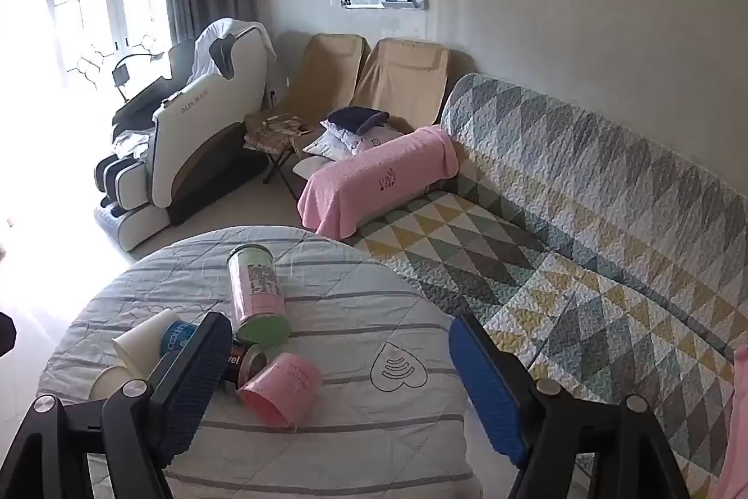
If the ratio of the length of the pink towel at (343, 192) to the length of the pink cup were reported as less than 1, would that be an error?
yes
If the pink cup were laid flat and centered on top of the pink towel at (343, 192), would it overhang the edges?
no
